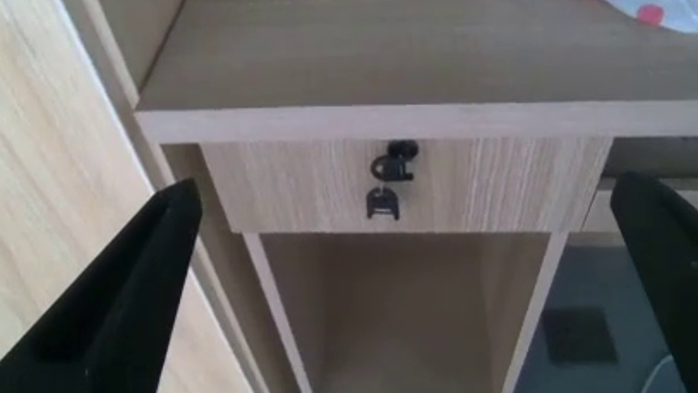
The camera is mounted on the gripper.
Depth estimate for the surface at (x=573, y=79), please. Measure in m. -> Approximately 0.359 m.
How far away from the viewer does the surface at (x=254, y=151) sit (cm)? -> Approximately 40.0 cm.
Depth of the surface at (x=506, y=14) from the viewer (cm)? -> Approximately 41.0 cm.
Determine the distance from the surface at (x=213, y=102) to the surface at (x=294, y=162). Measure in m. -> Approximately 0.073 m.
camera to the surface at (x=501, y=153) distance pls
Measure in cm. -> Approximately 39.3 cm.
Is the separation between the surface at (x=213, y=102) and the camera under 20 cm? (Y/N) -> N.
